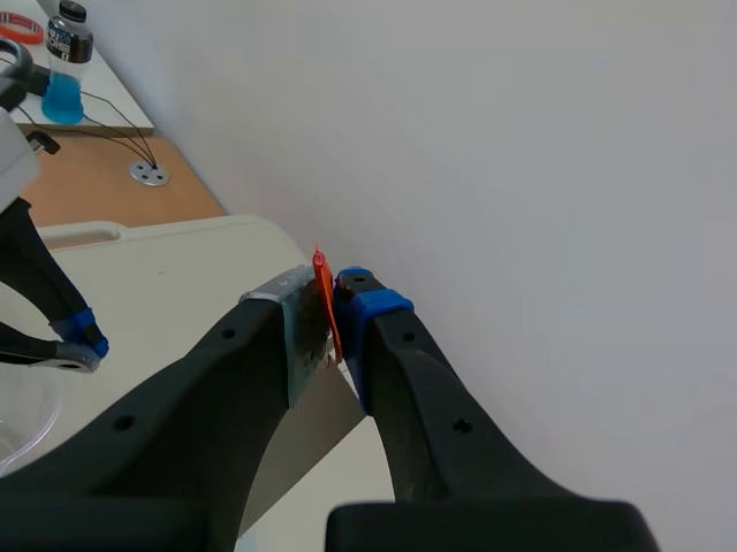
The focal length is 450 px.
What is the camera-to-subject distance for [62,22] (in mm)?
768

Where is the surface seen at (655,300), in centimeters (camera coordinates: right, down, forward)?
(32.0, 3.1, 50.9)

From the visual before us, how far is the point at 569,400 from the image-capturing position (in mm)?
592

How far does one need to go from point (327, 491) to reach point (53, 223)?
0.647m

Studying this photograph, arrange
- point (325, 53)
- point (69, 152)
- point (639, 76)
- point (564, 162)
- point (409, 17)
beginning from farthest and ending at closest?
point (69, 152) > point (325, 53) > point (409, 17) > point (564, 162) > point (639, 76)

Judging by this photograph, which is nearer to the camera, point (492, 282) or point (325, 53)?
point (492, 282)

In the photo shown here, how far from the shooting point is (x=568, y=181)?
21.08 inches

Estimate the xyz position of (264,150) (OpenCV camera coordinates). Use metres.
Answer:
(-0.207, -0.230, 0.838)

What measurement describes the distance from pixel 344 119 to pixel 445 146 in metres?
0.184

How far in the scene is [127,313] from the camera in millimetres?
449

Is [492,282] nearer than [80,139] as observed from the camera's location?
Yes

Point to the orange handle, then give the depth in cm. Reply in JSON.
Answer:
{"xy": [323, 285], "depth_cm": 12.4}

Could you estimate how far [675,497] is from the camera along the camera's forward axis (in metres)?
0.543

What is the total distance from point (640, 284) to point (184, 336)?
508 mm

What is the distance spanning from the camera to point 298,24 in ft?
2.370

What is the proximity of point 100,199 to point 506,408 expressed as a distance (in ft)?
2.583

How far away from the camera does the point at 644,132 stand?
1.573 feet

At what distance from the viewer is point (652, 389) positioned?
0.532 m
